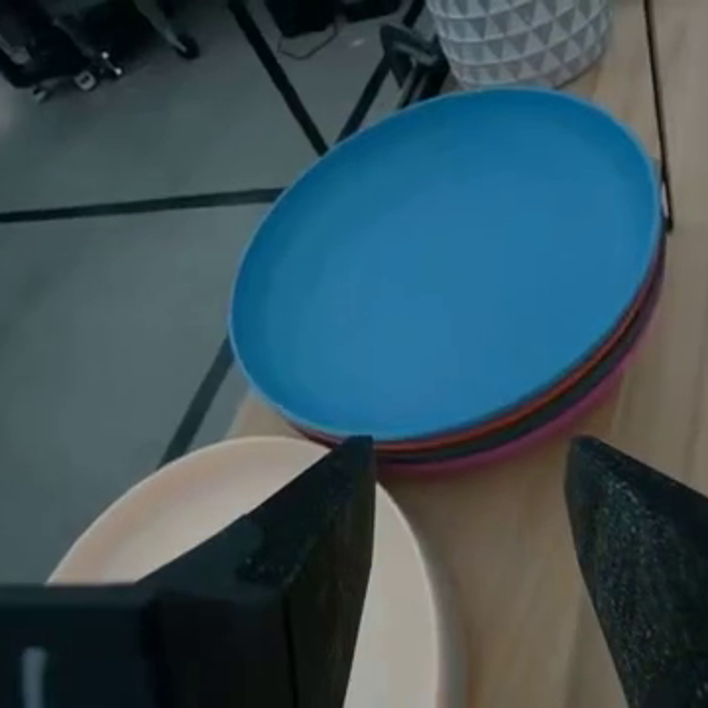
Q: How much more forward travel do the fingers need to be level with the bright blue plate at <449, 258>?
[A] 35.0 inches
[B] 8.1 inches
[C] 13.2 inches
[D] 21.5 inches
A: [B] 8.1 inches
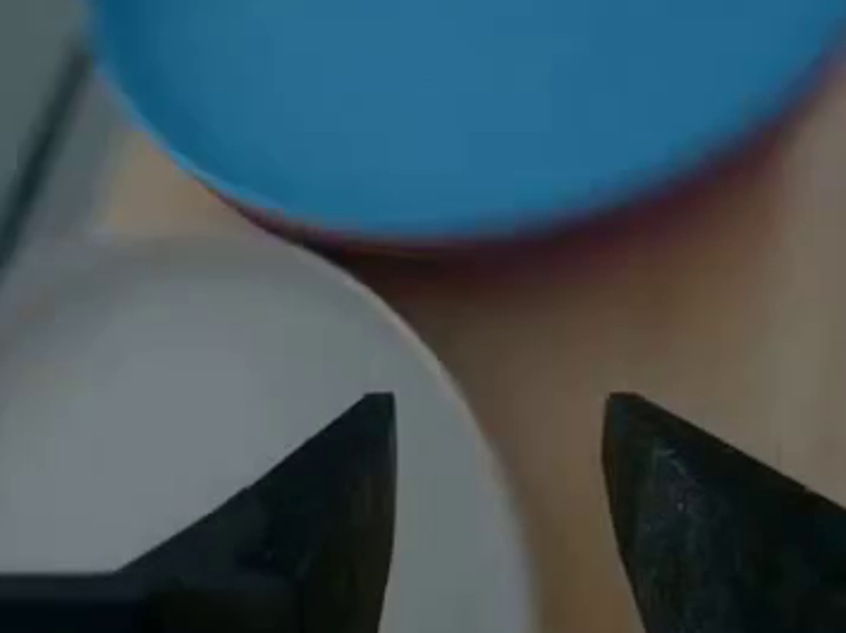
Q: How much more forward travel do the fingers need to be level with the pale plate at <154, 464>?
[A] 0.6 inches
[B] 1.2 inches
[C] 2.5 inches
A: [C] 2.5 inches
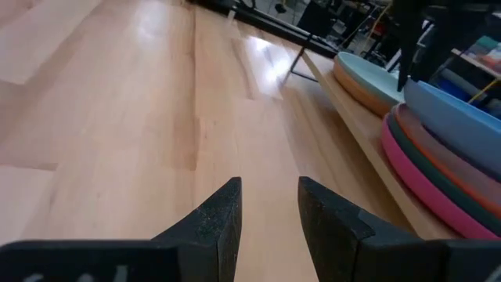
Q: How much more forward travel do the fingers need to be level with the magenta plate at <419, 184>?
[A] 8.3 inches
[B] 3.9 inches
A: [B] 3.9 inches
